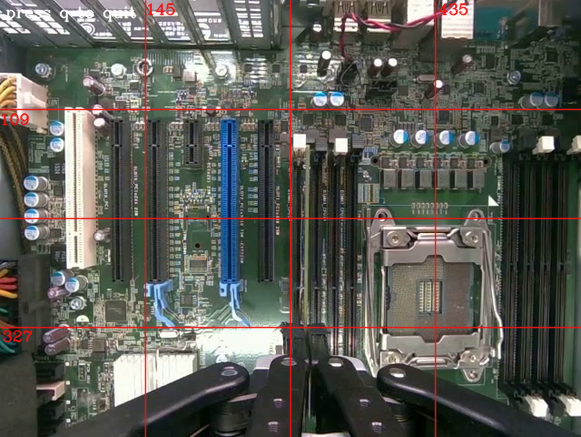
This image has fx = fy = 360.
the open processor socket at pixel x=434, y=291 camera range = 8.3 inches
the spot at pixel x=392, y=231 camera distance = 8.1 inches
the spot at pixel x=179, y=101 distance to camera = 8.1 inches
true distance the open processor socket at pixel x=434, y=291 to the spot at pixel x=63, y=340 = 8.5 inches
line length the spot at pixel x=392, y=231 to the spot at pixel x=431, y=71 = 3.8 inches
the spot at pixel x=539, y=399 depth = 7.9 inches
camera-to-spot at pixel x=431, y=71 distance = 8.2 inches
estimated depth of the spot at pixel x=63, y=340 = 7.9 inches
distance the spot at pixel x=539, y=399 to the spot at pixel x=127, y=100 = 11.4 inches
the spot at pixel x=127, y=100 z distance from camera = 8.0 inches
